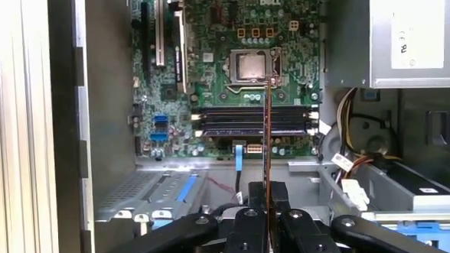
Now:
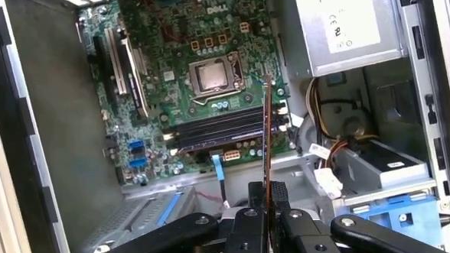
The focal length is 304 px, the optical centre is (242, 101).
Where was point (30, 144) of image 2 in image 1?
[77, 94]
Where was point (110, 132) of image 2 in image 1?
[137, 101]
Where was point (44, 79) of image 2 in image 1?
[94, 33]
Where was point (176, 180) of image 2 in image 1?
[191, 161]
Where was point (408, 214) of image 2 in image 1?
[434, 241]
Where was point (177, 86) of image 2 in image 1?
[213, 69]
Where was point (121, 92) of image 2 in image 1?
[158, 64]
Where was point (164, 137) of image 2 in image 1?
[192, 117]
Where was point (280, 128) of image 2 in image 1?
[308, 131]
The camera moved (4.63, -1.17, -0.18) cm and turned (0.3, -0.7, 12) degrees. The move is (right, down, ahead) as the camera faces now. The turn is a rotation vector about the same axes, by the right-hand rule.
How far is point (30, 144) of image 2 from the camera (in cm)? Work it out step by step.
Match in image 1: (77, 94)
Lens distortion: small
Without the rotation = (77, 94) rotated by (-0.3, 0.7, -12) degrees = (84, 129)
Shift in x = 84 − 30 = 54 px
Pixels from centre = 84 − 242 = -158 px
Depth = (focal length × move right − pixels from centre × move ahead) / shift = (304 × 4.63 − (-158) × (-0.18)) / 54 = (1407.52 − 28.44) / 54 = 1379.08 / 54 = 25.5 cm
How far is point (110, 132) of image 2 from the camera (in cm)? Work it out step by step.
Match in image 1: (137, 101)
Lens distortion: small
Without the rotation = (137, 101) rotated by (-0.3, 0.7, -12) degrees = (144, 124)
Shift in x = 144 − 110 = 34 px
Pixels from centre = 144 − 242 = -98 px
Depth = (focal length × move right − pixels from centre × move ahead) / shift = (304 × 4.63 − (-98) × (-0.18)) / 34 = (1407.52 − 17.64) / 34 = 1389.88 / 34 = 40.9 cm
